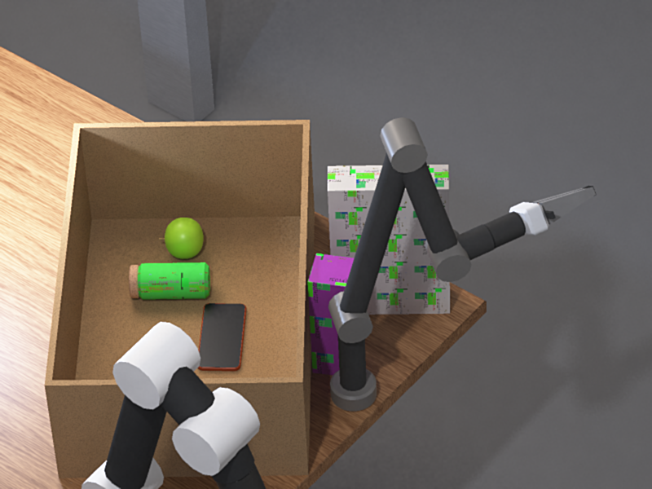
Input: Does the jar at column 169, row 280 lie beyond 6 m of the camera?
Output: no
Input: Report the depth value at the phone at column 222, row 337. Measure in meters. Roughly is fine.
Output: around 4.8 m
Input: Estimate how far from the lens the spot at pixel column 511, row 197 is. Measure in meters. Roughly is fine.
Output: around 5.9 m
